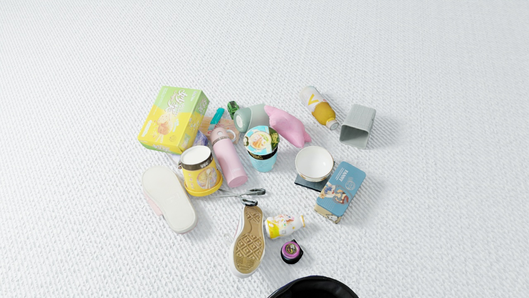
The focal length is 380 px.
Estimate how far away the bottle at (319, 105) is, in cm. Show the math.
Opposite edges: (303, 88), (335, 128)
Physical span across the line of sight ≈ 17.7 cm
Span in the image = sqrt((335 - 303)^2 + (128 - 88)^2) = 51 px
Distance = focal length * physical span / span in the image = 380 * 17.7 / 51 = 131.9 cm
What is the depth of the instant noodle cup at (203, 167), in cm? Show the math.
Opposite edges: (189, 148), (210, 194)
Physical span across the line of sight ≈ 15.3 cm
Span in the image = sqrt((210 - 189)^2 + (194 - 148)^2) = 51 px
Distance = focal length * physical span / span in the image = 380 * 15.3 / 51 = 114.0 cm
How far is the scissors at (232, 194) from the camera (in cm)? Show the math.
Opposite edges: (211, 196), (259, 195)
Physical span across the line of sight ≈ 14.1 cm
Span in the image = sqrt((259 - 211)^2 + (196 - 195)^2) = 48 px
Distance = focal length * physical span / span in the image = 380 * 14.1 / 48 = 111.6 cm
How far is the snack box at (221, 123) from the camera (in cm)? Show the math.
Opposite edges: (199, 128), (239, 134)
Physical span across the line of sight ≈ 14.2 cm
Span in the image = sqrt((239 - 199)^2 + (134 - 128)^2) = 40 px
Distance = focal length * physical span / span in the image = 380 * 14.2 / 40 = 134.9 cm
